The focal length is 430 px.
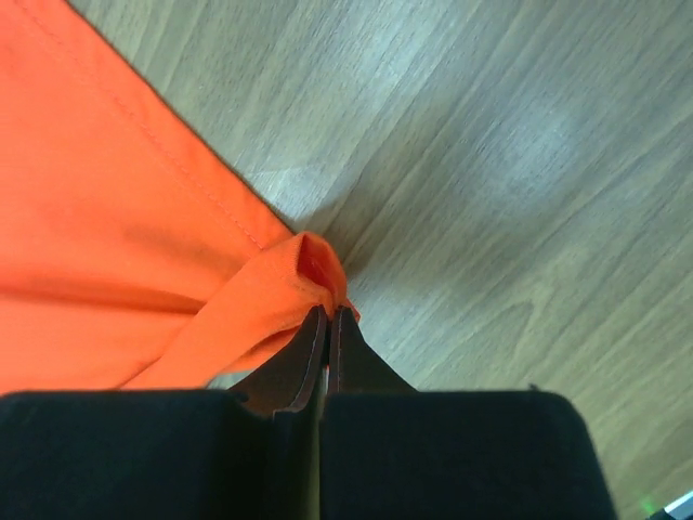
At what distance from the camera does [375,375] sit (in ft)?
0.287

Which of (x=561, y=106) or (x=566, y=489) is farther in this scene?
(x=561, y=106)

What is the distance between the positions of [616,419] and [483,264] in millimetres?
92

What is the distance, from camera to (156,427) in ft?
0.107

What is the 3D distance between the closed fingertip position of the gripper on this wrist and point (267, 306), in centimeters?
3.5

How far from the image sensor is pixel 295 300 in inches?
6.61

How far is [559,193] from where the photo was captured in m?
0.154

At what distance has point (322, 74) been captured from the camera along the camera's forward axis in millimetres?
152

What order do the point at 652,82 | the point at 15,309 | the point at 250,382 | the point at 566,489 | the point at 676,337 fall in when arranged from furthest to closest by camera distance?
the point at 15,309
the point at 676,337
the point at 652,82
the point at 250,382
the point at 566,489

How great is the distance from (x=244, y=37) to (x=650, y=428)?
22.6 centimetres

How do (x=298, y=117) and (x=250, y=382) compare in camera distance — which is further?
(x=298, y=117)

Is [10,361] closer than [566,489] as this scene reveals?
No

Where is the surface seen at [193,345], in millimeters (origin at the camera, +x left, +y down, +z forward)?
(68, 36, 184)

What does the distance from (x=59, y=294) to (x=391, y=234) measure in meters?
0.156

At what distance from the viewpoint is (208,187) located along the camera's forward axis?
0.561ft

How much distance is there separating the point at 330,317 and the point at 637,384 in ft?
0.431

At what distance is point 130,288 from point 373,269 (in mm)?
108

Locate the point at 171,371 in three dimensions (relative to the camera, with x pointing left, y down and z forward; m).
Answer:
(0.081, 0.049, 0.192)

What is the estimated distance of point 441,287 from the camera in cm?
17.2

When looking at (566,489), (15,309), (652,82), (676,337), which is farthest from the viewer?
(15,309)

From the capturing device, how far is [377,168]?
0.526 feet

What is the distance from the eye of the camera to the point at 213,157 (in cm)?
16.8

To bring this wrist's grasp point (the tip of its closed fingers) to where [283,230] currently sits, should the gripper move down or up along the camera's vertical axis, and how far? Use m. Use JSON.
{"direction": "up", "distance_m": 0.033}

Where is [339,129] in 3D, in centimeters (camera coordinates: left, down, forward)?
(0.4, -4.9, 15.8)

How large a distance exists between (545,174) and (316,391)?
0.118 m

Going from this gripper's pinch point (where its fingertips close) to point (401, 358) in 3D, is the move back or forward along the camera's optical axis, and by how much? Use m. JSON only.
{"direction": "forward", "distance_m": 0.036}

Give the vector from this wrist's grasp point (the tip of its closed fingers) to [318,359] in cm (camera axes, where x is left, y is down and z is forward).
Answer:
(0.1, 0.3, -5.0)
